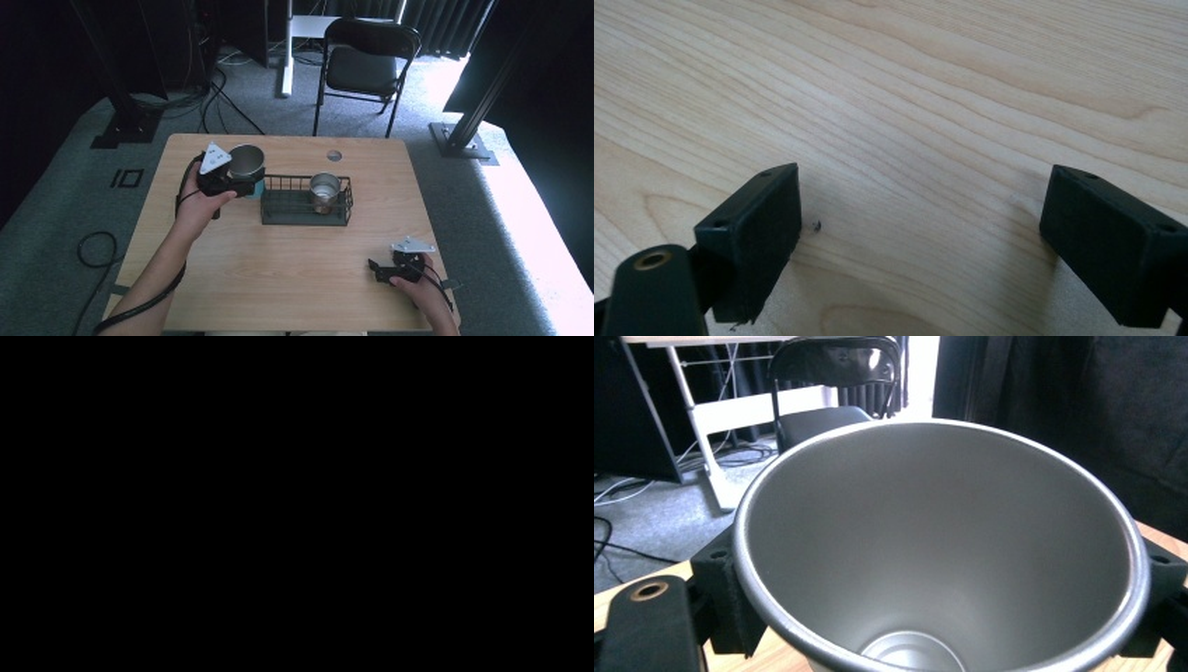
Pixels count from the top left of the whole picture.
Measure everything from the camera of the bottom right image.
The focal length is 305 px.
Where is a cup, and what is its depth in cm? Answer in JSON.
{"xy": [940, 552], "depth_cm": 13.5}
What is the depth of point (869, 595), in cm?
13.5
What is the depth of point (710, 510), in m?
1.449
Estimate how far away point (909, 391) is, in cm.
249.1
